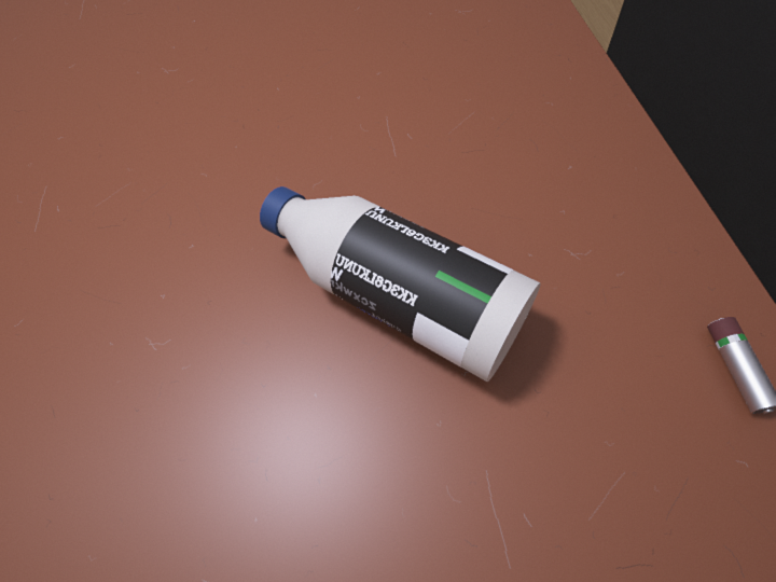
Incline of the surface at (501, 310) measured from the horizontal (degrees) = 12
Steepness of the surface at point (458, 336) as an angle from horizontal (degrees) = 55
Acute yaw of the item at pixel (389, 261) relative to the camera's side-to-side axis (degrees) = 34
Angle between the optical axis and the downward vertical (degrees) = 29
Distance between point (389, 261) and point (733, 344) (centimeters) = 18.9
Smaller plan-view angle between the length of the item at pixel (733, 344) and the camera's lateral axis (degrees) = 82
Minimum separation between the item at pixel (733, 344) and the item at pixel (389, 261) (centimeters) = 9.8
